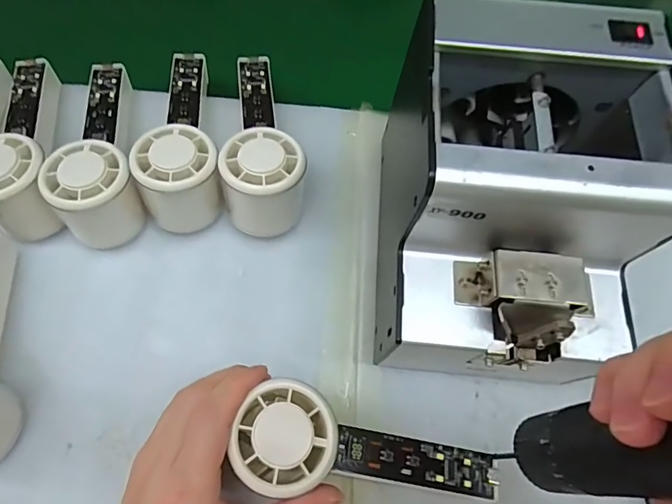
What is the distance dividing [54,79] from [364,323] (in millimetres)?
326

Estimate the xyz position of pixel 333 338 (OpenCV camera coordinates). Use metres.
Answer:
(-0.003, 0.059, 0.319)

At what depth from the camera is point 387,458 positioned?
25.5 centimetres

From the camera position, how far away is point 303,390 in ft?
0.825

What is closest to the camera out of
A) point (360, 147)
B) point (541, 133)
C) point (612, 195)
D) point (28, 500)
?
point (612, 195)

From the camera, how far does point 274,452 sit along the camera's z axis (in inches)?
9.17

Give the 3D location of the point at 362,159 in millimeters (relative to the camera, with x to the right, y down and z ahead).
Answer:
(20, -74, 374)

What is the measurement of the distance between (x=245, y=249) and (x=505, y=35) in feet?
0.693

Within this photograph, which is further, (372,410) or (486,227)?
(372,410)

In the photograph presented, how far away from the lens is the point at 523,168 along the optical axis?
0.683 feet

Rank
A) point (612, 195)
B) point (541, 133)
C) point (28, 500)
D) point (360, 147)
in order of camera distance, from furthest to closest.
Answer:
1. point (360, 147)
2. point (28, 500)
3. point (541, 133)
4. point (612, 195)

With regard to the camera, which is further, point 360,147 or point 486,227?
point 360,147

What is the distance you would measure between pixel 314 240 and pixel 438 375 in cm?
12.7

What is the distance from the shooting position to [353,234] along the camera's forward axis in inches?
13.62

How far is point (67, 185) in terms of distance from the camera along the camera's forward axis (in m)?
0.287

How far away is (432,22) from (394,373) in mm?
208

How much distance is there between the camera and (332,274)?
0.335m

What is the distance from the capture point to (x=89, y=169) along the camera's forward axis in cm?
29.5

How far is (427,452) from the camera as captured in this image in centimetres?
26.2

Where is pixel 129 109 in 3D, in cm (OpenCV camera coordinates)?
(-17.4, -12.0, 38.0)

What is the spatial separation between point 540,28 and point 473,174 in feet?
0.333

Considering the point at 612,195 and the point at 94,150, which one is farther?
the point at 94,150

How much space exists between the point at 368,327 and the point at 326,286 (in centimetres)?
4.2
